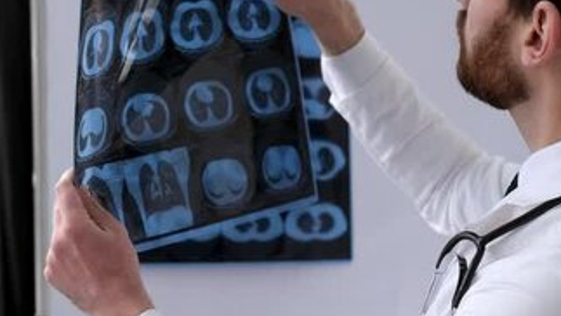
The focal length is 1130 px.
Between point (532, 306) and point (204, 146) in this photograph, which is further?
point (204, 146)

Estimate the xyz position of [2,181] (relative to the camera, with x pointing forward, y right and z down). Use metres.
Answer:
(2.46, -0.60, 0.05)

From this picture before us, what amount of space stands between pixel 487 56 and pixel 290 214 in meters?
0.73

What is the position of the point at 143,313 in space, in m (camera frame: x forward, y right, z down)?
(1.17, -0.14, 0.16)

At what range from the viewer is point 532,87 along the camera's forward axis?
3.67 ft

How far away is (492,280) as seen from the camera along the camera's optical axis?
0.97m

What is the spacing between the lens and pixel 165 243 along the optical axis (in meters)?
1.67

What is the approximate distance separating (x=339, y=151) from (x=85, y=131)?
634 millimetres

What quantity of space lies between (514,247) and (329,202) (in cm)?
83

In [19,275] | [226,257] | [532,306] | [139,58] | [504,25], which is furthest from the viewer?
[19,275]

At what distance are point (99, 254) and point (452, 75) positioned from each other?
0.88 m

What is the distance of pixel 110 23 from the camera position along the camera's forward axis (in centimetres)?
135

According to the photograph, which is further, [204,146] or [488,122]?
[488,122]

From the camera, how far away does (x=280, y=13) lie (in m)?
1.47

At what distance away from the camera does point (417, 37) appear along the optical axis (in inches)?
74.5

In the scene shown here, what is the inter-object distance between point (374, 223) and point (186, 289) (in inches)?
13.1

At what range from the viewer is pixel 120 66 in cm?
135

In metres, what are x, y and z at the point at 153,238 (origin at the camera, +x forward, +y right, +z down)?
(1.47, -0.16, 0.10)

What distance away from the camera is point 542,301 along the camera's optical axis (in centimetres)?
91

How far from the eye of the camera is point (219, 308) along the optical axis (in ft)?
6.20

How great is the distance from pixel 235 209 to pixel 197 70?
0.21 m

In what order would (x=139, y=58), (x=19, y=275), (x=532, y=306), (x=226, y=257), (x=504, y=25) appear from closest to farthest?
(x=532, y=306) < (x=504, y=25) < (x=139, y=58) < (x=226, y=257) < (x=19, y=275)

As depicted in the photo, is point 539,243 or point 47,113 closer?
point 539,243
